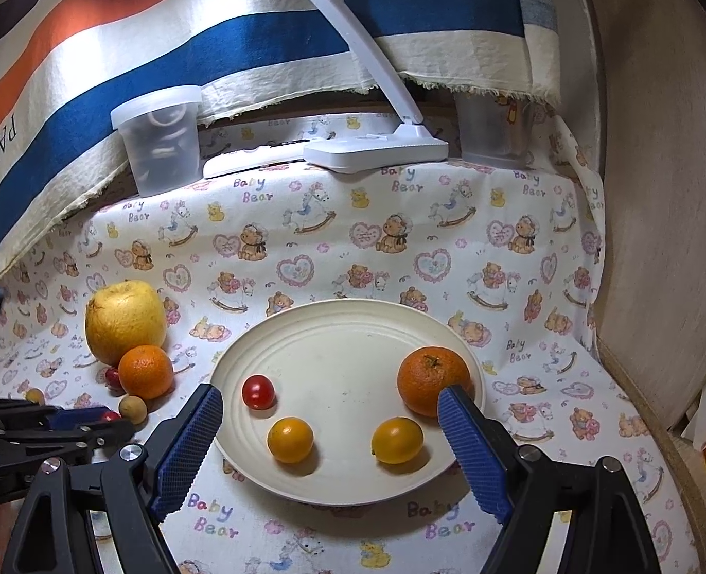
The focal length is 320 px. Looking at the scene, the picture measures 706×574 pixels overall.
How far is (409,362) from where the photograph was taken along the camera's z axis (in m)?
0.204

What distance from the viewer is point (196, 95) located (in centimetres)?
25.4

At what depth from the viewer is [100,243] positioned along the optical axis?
0.888 ft

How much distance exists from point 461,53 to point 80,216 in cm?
42.4

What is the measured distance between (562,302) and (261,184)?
1.112 ft

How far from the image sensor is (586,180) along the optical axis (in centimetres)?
24.5

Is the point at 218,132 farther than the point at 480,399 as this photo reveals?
Yes

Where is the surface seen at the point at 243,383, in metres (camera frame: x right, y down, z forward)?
(-0.085, 0.075, 0.228)

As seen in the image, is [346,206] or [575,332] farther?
[575,332]

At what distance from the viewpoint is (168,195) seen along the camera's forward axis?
0.264 m

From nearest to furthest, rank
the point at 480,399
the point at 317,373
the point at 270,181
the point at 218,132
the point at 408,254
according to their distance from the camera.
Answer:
the point at 480,399 < the point at 317,373 < the point at 270,181 < the point at 408,254 < the point at 218,132

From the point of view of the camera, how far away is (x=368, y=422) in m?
0.199

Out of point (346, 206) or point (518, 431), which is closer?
point (518, 431)

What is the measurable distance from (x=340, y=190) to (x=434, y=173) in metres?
0.085

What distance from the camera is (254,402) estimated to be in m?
0.202

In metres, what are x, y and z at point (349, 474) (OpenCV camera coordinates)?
(0.000, 0.111, 0.164)

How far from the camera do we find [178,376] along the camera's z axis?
244 millimetres

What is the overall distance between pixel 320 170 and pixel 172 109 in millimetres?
165

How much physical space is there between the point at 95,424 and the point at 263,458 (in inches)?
4.75

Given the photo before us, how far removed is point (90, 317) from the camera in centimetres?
21.3

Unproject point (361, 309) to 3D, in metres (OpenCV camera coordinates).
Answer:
(0.008, 0.021, 0.292)

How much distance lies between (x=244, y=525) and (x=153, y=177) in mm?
315

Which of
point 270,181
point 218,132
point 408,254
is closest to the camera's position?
point 270,181
